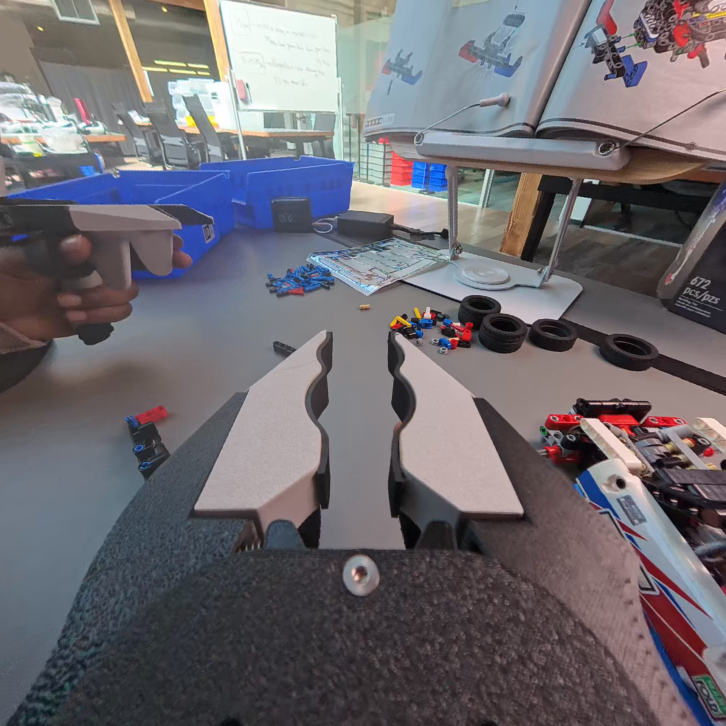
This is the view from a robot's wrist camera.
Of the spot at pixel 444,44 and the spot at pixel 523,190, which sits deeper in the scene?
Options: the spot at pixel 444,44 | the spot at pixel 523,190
the spot at pixel 523,190
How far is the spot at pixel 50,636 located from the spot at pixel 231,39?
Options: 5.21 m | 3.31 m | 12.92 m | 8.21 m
3.31 m
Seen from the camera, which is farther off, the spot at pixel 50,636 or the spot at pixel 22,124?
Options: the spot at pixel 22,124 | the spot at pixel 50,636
the spot at pixel 22,124
